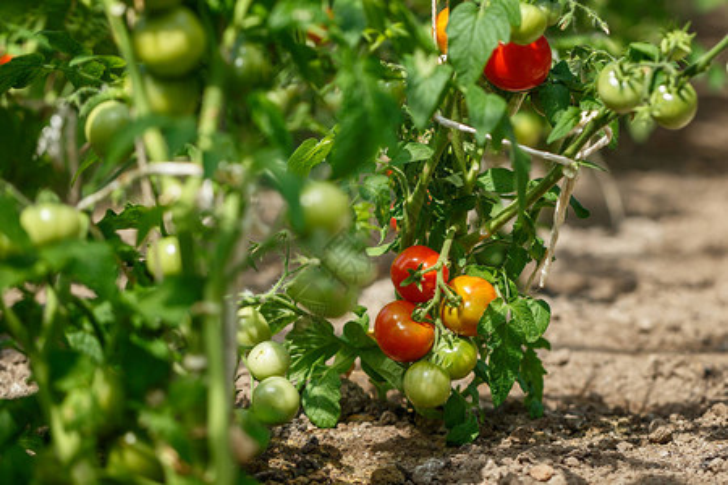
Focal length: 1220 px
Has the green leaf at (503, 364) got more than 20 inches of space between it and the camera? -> Yes
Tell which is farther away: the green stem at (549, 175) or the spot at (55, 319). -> The green stem at (549, 175)
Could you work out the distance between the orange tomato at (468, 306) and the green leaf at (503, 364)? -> 2.6 inches
